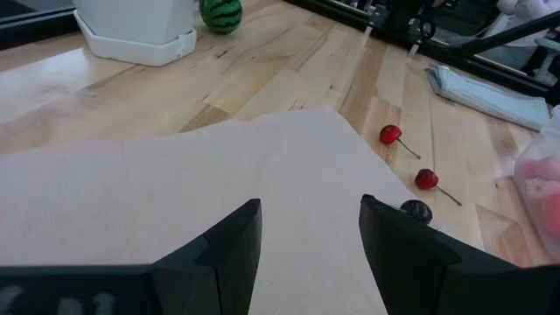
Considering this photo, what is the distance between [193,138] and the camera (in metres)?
0.257

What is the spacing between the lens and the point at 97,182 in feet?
0.656

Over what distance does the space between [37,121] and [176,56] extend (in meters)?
0.163

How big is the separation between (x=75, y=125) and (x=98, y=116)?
0.020m

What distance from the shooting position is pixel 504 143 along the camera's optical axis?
40.9 cm

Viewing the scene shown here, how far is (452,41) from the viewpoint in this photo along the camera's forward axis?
63.2cm

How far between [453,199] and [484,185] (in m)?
0.067

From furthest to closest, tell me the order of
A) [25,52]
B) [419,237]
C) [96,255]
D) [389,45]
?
[389,45], [25,52], [96,255], [419,237]

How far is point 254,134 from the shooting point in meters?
0.281

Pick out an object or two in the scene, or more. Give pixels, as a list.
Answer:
- dark berry (416, 211)

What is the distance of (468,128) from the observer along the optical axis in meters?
0.415

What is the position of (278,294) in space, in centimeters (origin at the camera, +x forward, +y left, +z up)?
(17.6, 0.3, -8.4)

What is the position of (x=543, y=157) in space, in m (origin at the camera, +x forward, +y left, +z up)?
(0.304, -0.283, 0.002)

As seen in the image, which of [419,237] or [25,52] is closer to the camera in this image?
[419,237]

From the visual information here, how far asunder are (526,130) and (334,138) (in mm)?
374

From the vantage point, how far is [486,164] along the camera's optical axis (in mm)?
356

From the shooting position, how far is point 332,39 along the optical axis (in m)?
0.545

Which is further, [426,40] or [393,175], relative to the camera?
[426,40]
